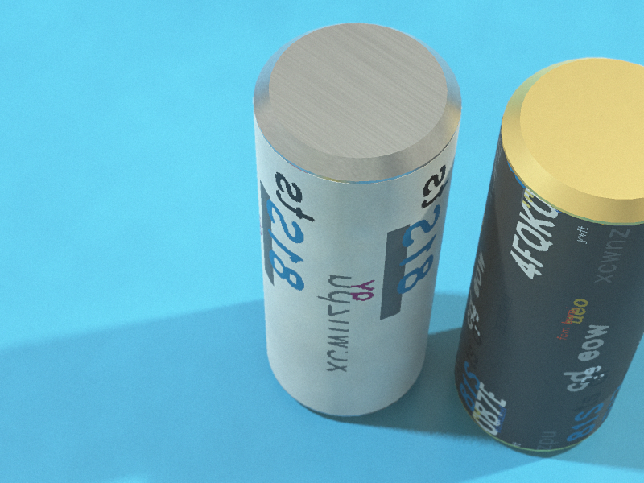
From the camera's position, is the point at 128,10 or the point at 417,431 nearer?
the point at 417,431

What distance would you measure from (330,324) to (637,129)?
10.5cm

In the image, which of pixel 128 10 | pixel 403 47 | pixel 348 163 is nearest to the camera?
pixel 348 163

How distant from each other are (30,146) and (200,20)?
89 mm

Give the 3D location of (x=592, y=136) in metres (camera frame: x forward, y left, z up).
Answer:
(0.311, -0.066, 0.026)

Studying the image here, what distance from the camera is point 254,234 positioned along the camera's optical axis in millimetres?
456

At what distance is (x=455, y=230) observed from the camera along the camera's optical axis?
0.46m

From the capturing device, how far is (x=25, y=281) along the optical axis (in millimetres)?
444

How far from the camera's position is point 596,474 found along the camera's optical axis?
40.5 cm

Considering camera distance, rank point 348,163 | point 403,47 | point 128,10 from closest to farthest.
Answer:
point 348,163, point 403,47, point 128,10

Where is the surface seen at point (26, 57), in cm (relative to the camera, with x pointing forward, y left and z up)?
(50.4, 11.7, 7.3)

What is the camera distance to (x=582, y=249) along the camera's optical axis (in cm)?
31.1

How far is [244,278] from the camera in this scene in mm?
446

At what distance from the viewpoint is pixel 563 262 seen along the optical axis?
318 mm

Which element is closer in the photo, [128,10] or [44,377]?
[44,377]

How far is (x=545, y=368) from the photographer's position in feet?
1.19

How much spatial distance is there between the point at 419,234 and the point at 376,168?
0.117ft

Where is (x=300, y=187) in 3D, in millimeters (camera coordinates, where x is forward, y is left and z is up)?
(316, 5, 13)

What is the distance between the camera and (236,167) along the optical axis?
474mm

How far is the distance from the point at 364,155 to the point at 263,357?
13.8 centimetres

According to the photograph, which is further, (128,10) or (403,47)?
(128,10)

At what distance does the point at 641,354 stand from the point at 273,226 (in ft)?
0.51

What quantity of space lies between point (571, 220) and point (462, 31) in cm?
22.4
